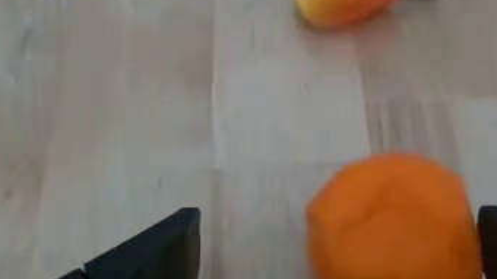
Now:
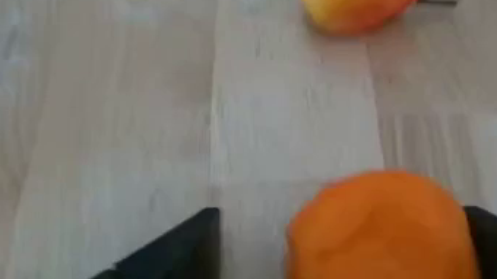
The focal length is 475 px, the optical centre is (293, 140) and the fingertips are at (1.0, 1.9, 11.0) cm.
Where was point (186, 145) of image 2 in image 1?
[191, 134]
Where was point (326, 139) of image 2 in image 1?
[318, 126]
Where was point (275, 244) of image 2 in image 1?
[274, 222]
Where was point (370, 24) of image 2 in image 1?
[356, 18]
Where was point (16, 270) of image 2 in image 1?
[42, 255]
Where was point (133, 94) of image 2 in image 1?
[141, 88]
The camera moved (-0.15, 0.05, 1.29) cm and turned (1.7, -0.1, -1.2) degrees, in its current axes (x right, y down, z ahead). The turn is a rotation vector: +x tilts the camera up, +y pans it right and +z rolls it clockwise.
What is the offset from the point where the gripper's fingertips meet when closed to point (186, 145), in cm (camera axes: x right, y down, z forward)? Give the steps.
Match in image 1: (191, 134)
Lens distortion: small
Corrected for the turn = (191, 134) rotated by (-1.7, 0.1, 1.2) degrees = (192, 146)
Shift in x = 192 − 186 = 6 px, too small to triangulate
Estimated depth ≈ 12.8 cm
Right of the camera = (x − centre x) × depth / focal length = (186 − 293) × 12.8 / 475 = -2.9 cm
Down from the camera = (y − centre y) × depth / focal length = (145 − 140) × 12.8 / 475 = 0.1 cm
From the fingertips = (right, down, depth) − fingertips = (-2.9, 0.1, 12.8) − (1.0, 1.9, 11.0) = (-3.9, -1.8, 1.8) cm
If I closed now, would that point be between the fingertips? no
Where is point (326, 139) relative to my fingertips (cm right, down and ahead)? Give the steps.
Match in image 1: (318, 126)
Lens distortion: small
Corrected for the turn = (318, 126) rotated by (-1.7, 0.1, 1.2) degrees = (319, 141)
Shift in x = 319 − 326 = -7 px, too small to triangulate
Estimated depth ≈ 13.1 cm
Right of the camera = (x − centre x) × depth / focal length = (326 − 293) × 13.1 / 475 = 0.9 cm
Down from the camera = (y − centre y) × depth / focal length = (139 − 140) × 13.1 / 475 = 0.0 cm
From the fingertips = (right, down, depth) − fingertips = (0.9, 0.0, 13.1) − (1.0, 1.9, 11.0) = (-0.1, -1.9, 2.1) cm
If I closed now, would that point be between the fingertips? no
